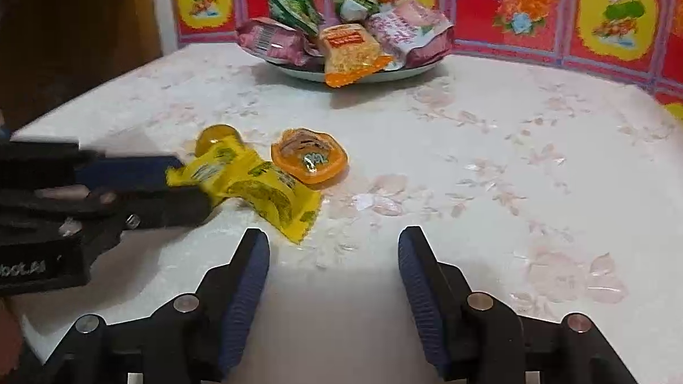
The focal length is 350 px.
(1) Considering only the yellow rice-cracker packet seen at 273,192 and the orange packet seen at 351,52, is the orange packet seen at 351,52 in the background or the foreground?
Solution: the background
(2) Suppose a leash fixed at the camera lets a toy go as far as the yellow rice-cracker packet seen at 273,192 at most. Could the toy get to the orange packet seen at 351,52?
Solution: no
